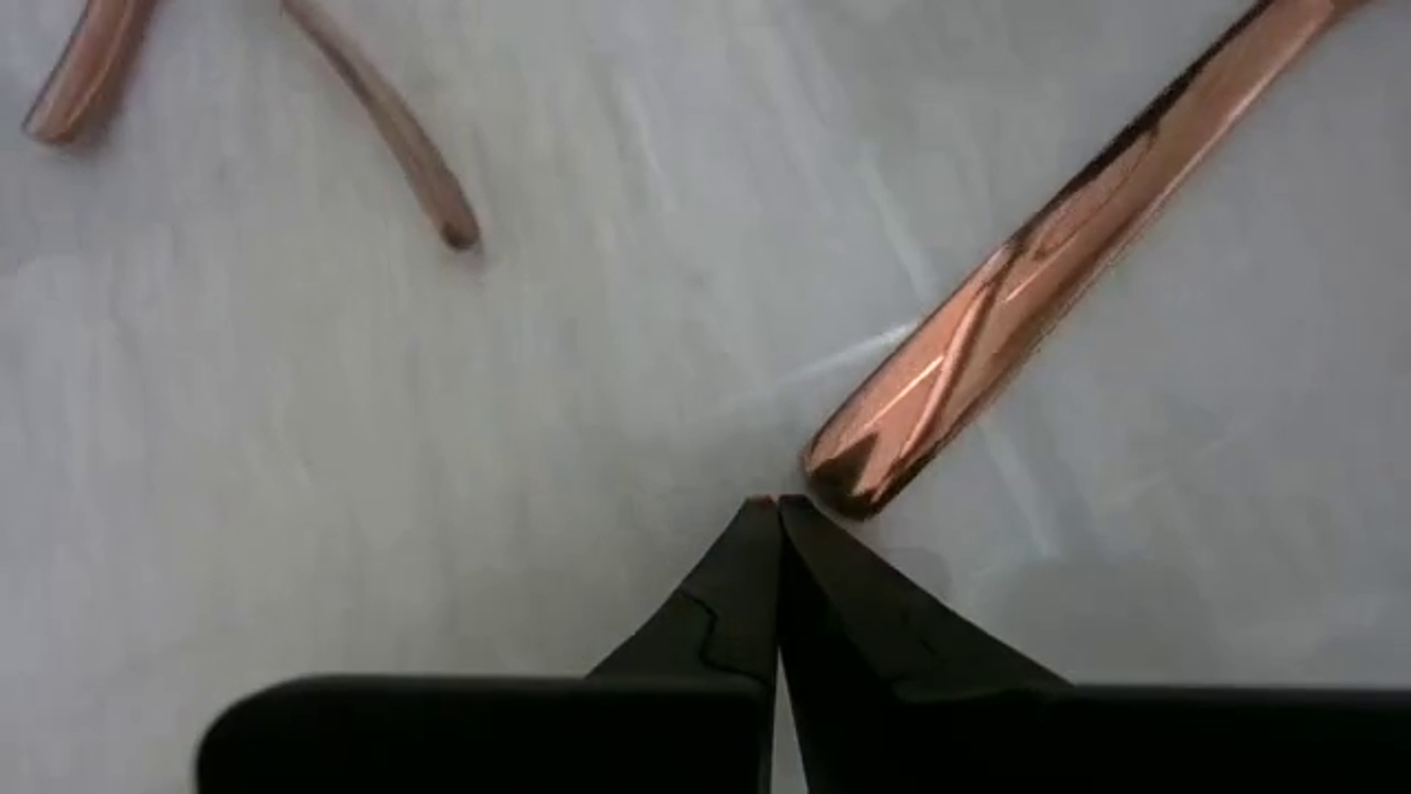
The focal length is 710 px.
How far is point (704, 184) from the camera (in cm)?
10.7
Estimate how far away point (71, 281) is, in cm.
11.7
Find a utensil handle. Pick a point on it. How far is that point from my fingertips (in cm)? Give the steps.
Where the fingertips would meet: pixel (776, 520), depth ≈ 10.9 cm
Utensil handle: pixel (922, 395), depth ≈ 9.9 cm
Ahead = object depth − fingertip depth = 9.9 − 10.9 = -1.0 cm
Right of the fingertips ≈ 2.0 cm
Down from the fingertips ≈ -1.9 cm
Straight-line distance = √(ahead² + right² + down²) = √((-1.0)² + 2.0² + (-1.9)²) = 2.9 cm
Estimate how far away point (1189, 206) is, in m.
0.100
